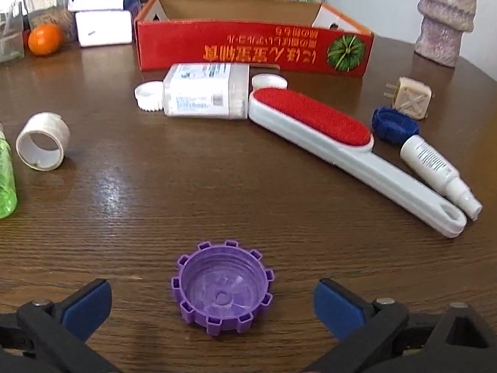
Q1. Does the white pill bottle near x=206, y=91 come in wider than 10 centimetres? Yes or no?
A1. No

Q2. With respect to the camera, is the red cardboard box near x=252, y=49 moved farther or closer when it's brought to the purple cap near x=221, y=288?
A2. closer

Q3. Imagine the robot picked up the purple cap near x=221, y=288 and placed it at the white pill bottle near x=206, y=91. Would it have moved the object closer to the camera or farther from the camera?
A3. farther

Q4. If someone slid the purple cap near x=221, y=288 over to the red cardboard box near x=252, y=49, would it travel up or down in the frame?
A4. up

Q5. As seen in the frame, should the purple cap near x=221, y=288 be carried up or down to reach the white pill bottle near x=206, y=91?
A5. up

